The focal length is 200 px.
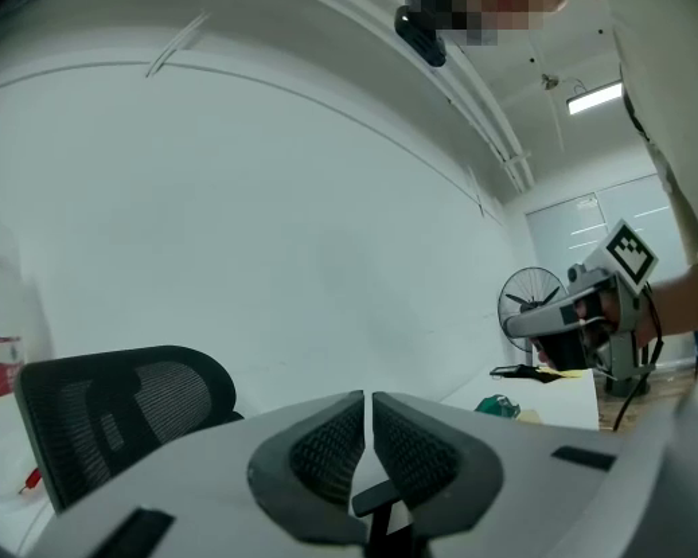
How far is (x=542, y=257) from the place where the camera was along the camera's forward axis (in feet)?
6.79

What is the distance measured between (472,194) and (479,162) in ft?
3.66

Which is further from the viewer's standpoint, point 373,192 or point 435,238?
point 435,238

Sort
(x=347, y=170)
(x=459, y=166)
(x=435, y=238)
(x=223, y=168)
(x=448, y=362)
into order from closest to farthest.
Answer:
(x=223, y=168), (x=347, y=170), (x=448, y=362), (x=435, y=238), (x=459, y=166)

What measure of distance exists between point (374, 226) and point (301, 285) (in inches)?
15.99

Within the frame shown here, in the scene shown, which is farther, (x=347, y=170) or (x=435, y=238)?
(x=435, y=238)

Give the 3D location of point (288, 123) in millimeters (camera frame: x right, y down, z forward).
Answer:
(-246, -614, 683)

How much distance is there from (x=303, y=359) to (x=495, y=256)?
2.02 m

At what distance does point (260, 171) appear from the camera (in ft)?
1.94

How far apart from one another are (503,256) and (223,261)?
2.52m

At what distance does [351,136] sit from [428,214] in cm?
58.6

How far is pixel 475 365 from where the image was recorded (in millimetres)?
1106

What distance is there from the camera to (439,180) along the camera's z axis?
128.6 cm

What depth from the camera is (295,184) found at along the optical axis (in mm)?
653

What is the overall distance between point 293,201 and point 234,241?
234 millimetres

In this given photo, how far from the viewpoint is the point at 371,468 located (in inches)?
21.68

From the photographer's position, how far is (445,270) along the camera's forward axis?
3.531 ft

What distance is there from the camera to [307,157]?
2.298 ft

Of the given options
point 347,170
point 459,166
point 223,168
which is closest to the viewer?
point 223,168

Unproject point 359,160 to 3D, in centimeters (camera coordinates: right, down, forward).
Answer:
(4.3, -54.2, 85.7)

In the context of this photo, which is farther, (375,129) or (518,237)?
(518,237)

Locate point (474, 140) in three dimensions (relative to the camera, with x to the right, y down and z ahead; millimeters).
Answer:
(1505, -1746, 1976)

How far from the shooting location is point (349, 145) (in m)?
0.84
